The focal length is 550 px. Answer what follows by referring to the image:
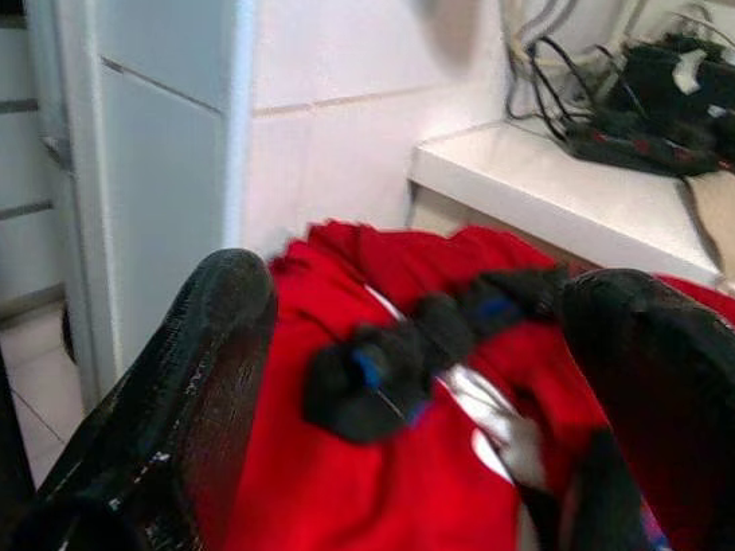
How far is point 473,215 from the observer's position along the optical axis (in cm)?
51.3

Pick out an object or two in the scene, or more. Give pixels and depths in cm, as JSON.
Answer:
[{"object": "red garment", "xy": [382, 484], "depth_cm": 22.8}]

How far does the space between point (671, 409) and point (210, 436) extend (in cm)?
5.9

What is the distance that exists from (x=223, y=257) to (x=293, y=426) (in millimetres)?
150

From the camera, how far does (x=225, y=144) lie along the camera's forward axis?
0.326 m

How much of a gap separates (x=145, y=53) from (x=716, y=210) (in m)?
0.497

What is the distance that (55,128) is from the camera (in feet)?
1.323

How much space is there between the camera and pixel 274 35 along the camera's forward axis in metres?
0.310

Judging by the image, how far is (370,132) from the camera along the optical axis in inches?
17.10

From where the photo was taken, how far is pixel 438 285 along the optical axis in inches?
12.81

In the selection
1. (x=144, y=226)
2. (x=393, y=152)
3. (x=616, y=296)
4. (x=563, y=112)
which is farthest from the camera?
(x=563, y=112)

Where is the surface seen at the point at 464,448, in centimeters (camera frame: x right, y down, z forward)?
(4.6, 8.1, 25.7)

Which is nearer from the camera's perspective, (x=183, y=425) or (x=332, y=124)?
(x=183, y=425)

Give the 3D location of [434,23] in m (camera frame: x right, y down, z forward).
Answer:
(0.055, -0.207, 0.437)

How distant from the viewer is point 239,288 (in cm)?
8.5

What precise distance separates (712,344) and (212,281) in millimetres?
70

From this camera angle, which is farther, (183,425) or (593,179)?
(593,179)

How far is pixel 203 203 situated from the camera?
35.7 cm
